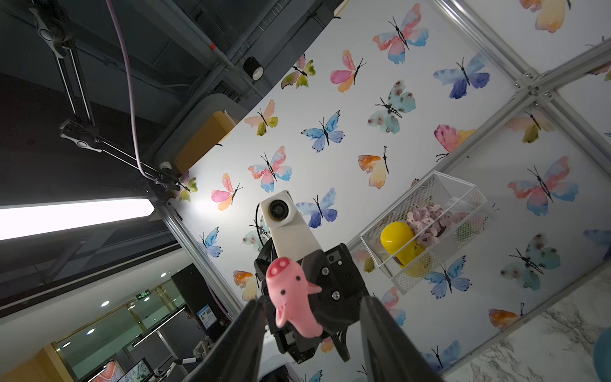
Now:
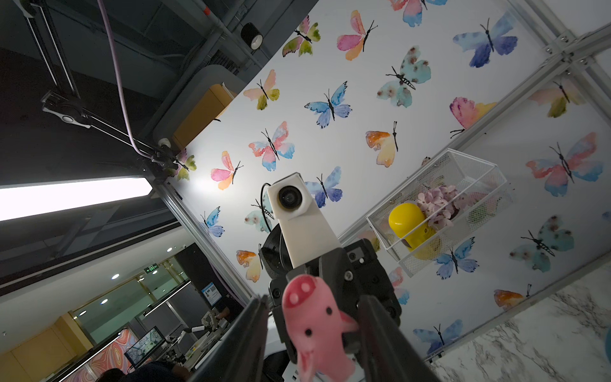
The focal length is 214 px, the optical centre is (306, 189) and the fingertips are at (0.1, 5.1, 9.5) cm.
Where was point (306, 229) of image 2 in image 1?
[292, 237]
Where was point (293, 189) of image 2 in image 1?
[281, 202]
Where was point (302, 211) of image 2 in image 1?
[288, 220]
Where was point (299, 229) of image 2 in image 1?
[286, 236]
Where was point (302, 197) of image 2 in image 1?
[288, 209]
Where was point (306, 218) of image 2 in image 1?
[292, 227]
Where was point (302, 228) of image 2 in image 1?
[289, 236]
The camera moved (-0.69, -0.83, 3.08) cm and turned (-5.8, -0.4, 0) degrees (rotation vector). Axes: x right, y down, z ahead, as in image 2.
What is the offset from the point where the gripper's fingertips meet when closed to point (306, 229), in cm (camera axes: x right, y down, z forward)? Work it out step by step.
Same point in image 1: (292, 237)
Lens distortion: small, but non-square pixels can throw off triangulation
Depth ≈ 17.2 cm
Right of the camera ≈ 0.0 cm
Down from the camera ≈ 3.0 cm
From the fingertips = (right, down, depth) − fingertips = (0.0, 3.0, 17.2) − (0.1, 5.1, 9.5) = (-0.1, -2.1, 7.7) cm
Between the fingers? no
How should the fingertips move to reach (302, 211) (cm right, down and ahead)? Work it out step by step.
Same point in image 1: (288, 220)
Lens distortion: small, but non-square pixels can throw off triangulation
Depth ≈ 17.1 cm
Right of the camera ≈ -0.4 cm
Down from the camera ≈ 1.6 cm
From the fingertips = (right, down, depth) − fingertips = (-0.4, 1.6, 17.1) − (0.1, 5.1, 9.5) = (-0.5, -3.5, 7.6) cm
Between the fingers? no
